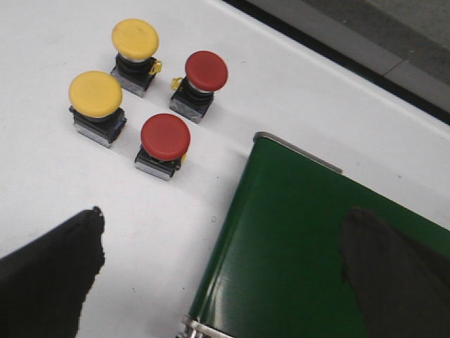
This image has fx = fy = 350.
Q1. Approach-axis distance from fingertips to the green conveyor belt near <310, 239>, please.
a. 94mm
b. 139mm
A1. b

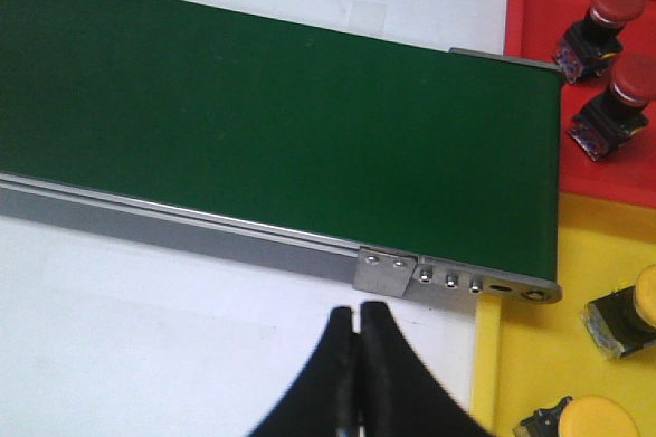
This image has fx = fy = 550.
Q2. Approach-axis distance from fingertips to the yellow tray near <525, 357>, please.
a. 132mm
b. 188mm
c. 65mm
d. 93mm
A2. b

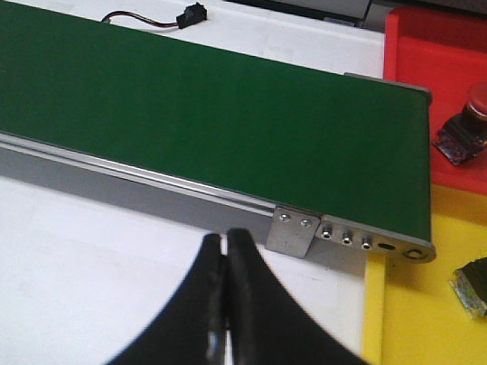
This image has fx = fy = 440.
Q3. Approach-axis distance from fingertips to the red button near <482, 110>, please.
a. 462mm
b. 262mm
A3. b

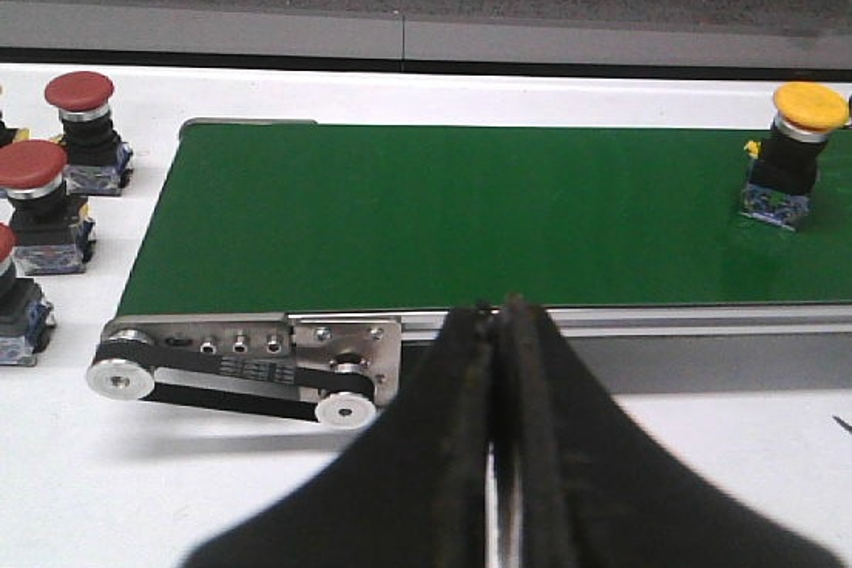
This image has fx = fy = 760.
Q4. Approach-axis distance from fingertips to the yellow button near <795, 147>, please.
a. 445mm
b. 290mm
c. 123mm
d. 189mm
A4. b

